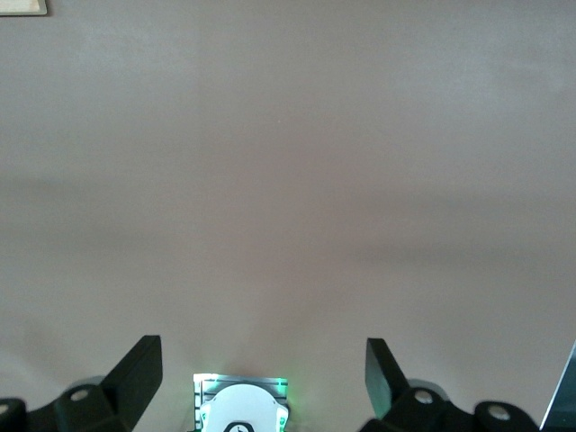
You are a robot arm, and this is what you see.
The spot at pixel (527, 179) has a depth from the camera of 0.597 meters.
The spot at pixel (346, 123) has a depth from the camera of 0.566 meters.
The spot at pixel (264, 74) has a depth from the camera of 0.541 meters.
The spot at pixel (59, 411) has a depth from the camera of 0.098 meters.
The spot at pixel (388, 85) has a depth from the camera of 0.548 meters.
The spot at pixel (173, 296) has a depth from the camera of 0.665 meters.
